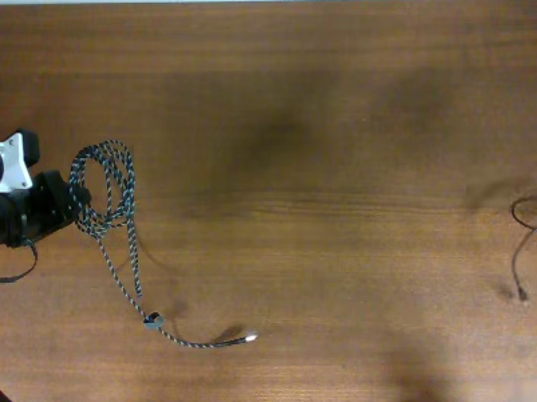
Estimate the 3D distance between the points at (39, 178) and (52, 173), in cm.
1.6
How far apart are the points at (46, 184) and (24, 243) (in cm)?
9.0
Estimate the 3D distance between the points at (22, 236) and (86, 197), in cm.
12.8
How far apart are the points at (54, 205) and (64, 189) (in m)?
0.069
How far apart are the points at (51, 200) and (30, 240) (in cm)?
6.9
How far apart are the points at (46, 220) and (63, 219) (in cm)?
2.8
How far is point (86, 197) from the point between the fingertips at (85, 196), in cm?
0.8
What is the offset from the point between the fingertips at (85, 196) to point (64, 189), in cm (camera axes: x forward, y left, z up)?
-4.0, 1.5, 0.9
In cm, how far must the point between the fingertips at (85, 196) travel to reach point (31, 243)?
10.1
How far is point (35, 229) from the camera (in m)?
0.719
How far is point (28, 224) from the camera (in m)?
0.704
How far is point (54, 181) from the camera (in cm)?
72.2
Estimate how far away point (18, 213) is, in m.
0.690
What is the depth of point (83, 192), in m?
0.817
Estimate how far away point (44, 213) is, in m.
0.724
